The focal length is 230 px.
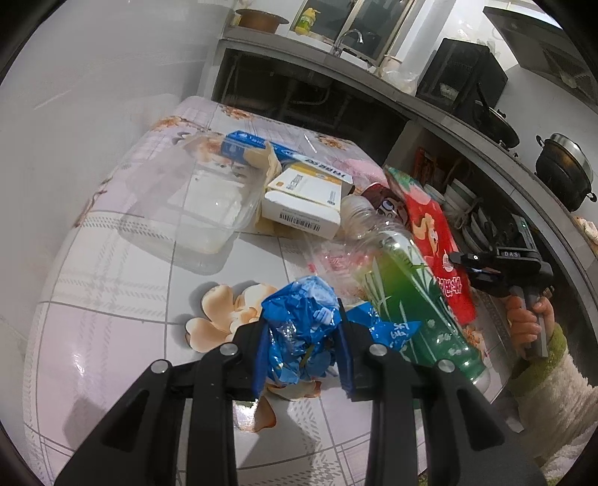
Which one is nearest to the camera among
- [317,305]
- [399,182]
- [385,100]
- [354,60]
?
[317,305]

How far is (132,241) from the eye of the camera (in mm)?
158

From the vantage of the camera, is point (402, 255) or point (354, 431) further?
point (402, 255)

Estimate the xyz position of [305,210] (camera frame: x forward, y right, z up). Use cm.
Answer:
(19.3, 0.6, 3.5)

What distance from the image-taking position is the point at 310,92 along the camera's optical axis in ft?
3.82

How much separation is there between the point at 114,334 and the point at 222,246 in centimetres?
12.1

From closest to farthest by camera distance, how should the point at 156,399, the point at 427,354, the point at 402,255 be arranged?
the point at 156,399 → the point at 427,354 → the point at 402,255

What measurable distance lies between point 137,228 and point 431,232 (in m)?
0.34

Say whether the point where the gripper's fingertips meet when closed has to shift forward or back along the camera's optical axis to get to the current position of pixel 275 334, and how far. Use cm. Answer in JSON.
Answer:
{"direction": "back", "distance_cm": 2.9}

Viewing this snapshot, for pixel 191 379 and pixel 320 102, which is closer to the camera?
pixel 191 379

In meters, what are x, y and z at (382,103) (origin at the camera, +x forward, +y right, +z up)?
(1.105, 0.500, 0.887)

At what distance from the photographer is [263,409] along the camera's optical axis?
11.8cm

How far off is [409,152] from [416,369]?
1.19 meters

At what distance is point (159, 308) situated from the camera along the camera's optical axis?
13.5cm

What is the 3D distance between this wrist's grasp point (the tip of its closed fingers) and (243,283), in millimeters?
68

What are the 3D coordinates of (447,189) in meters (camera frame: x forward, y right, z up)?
(0.931, 0.734, 0.305)

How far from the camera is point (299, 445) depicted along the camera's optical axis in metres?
0.11

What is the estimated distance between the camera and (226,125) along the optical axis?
1.401 feet

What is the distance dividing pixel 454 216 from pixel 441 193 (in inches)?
7.79

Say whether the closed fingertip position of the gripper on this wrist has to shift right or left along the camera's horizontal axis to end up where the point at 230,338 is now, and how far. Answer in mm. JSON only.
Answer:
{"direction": "left", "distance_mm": 46}

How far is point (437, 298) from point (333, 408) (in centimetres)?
11.3

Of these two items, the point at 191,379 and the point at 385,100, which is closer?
the point at 191,379

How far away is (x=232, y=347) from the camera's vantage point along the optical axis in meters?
0.08

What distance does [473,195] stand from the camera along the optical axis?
0.83 metres

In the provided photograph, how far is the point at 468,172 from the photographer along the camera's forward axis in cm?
106.2

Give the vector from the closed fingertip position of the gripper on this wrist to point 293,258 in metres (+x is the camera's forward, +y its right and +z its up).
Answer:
(0.091, -0.005, 0.028)

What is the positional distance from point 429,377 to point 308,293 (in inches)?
2.64
